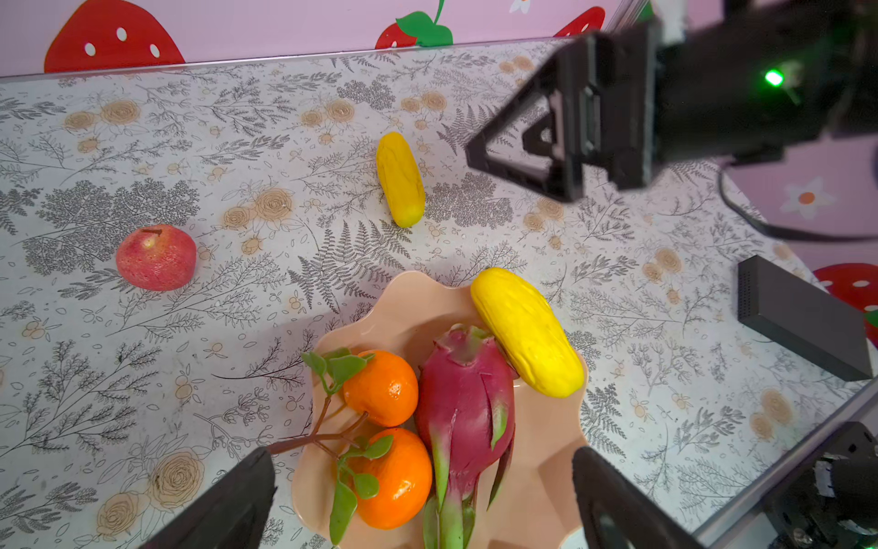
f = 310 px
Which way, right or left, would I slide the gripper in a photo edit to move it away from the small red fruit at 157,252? right
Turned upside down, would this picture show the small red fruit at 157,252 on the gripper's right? yes
